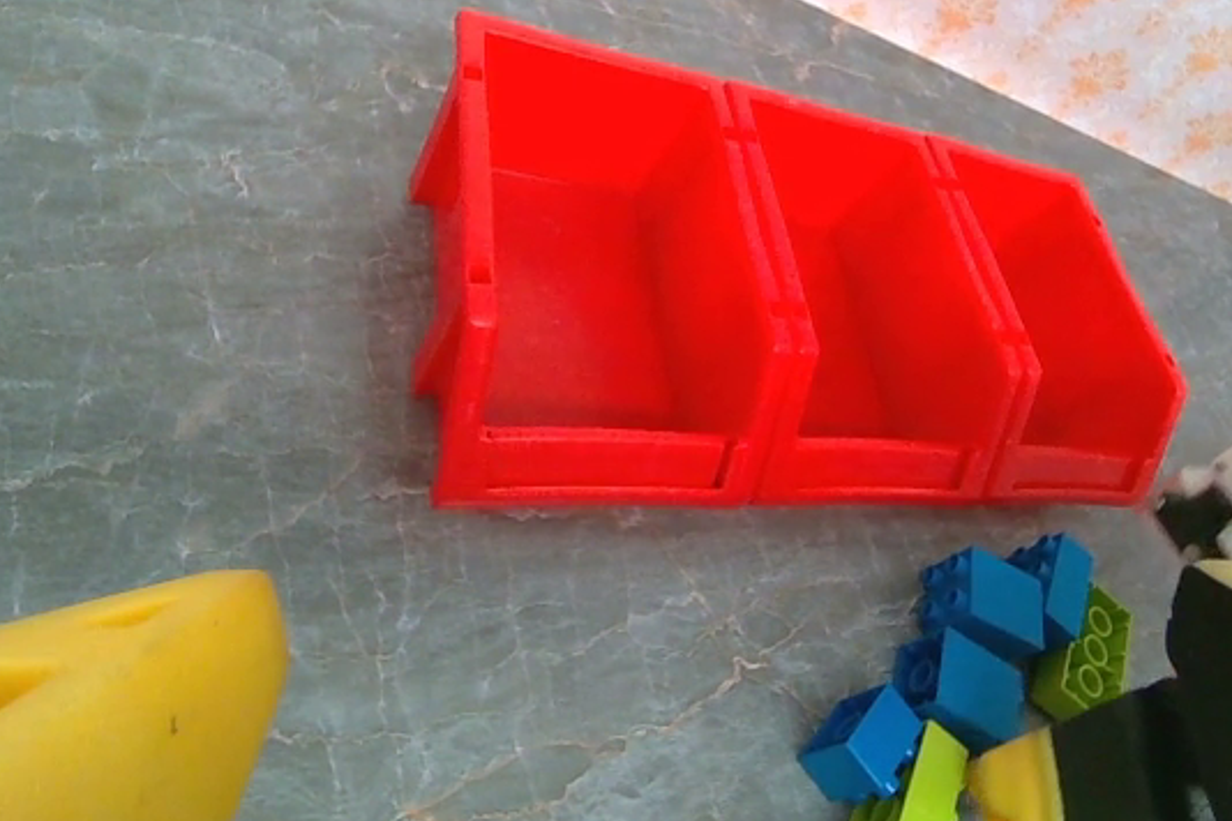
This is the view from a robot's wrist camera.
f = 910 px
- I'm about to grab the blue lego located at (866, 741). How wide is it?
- 4.2 cm
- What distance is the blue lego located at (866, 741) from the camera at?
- 31.2 cm
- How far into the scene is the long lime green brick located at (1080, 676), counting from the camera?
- 39.6 cm
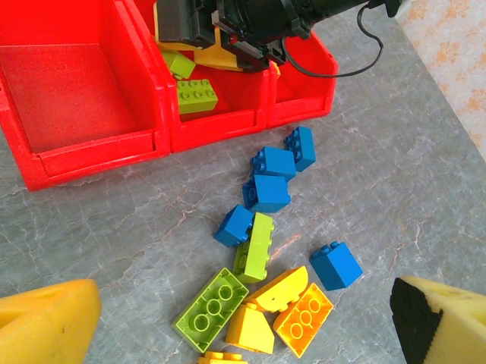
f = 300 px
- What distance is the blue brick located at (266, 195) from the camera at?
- 31.1 cm
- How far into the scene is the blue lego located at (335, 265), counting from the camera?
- 30.9 cm
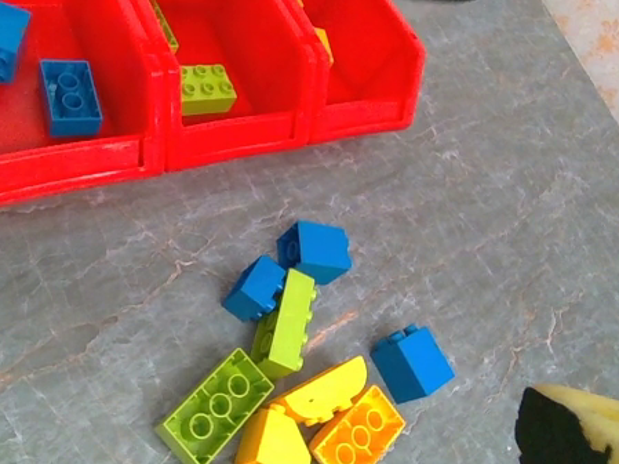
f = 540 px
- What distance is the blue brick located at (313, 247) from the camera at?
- 36.6 cm
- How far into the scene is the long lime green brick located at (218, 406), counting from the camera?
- 30.7 cm
